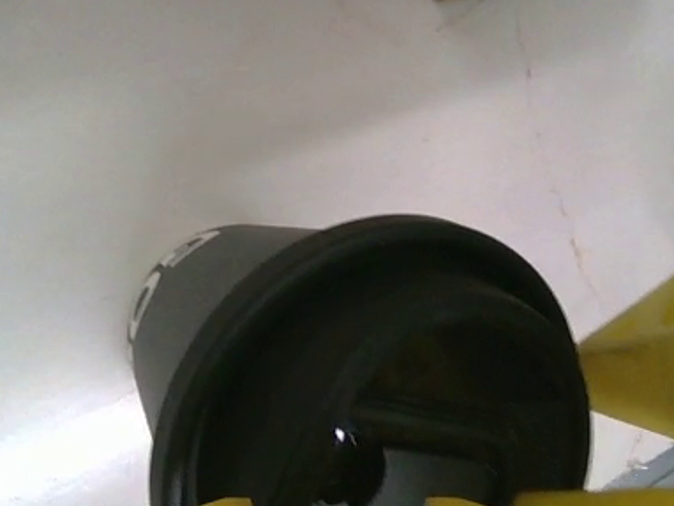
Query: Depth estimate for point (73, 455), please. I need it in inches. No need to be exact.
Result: 8 in.
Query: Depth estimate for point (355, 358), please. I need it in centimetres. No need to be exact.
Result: 10 cm.
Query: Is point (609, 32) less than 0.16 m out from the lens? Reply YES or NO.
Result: NO.
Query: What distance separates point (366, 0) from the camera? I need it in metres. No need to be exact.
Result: 0.23 m.
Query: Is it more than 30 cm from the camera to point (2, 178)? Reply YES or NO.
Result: NO.
